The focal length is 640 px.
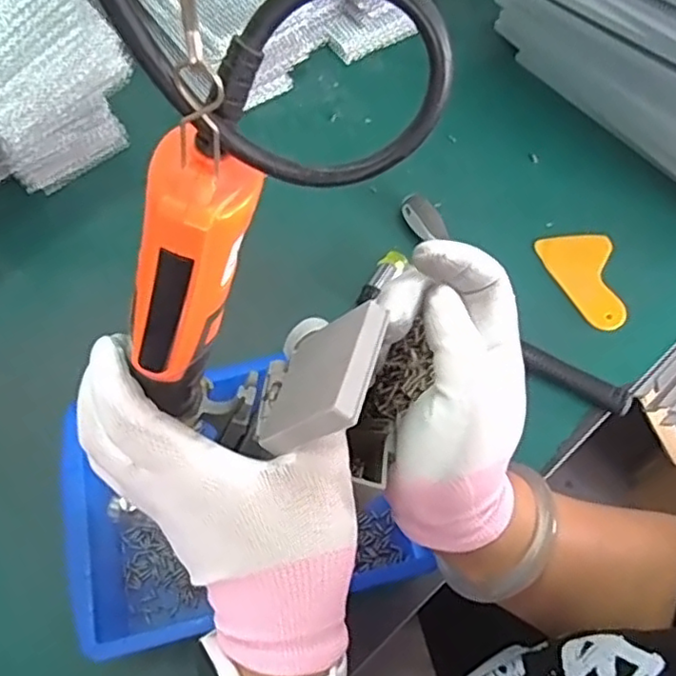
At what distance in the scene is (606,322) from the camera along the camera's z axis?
0.578 meters

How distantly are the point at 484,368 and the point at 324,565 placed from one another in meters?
0.110

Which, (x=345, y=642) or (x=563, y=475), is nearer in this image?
(x=345, y=642)

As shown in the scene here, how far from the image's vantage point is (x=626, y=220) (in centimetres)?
62.6

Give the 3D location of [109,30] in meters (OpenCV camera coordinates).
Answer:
(-0.166, -0.222, 0.465)

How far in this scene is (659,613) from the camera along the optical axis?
0.359m

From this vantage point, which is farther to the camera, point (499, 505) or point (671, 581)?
point (671, 581)

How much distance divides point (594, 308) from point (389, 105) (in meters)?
0.309

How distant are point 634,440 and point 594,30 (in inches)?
31.58

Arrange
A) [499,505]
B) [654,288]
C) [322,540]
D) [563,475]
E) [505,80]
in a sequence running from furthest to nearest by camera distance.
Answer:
[563,475] → [505,80] → [654,288] → [499,505] → [322,540]

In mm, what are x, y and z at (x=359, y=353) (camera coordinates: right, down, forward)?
(9, 6, 258)

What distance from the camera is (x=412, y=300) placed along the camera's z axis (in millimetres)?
289

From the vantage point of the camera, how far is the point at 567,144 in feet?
2.186

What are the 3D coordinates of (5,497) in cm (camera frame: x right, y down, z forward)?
(-30.7, 14.7, 59.3)

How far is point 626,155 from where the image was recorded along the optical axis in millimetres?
650

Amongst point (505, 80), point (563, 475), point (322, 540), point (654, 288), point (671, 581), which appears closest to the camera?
point (322, 540)

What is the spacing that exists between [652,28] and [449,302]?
1.246ft

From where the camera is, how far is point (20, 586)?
0.579m

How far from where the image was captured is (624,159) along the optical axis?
64.9 centimetres

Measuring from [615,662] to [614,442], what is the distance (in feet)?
3.206

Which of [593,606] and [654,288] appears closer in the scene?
[593,606]

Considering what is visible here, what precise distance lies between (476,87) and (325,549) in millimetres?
571

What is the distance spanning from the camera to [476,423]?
0.278 meters
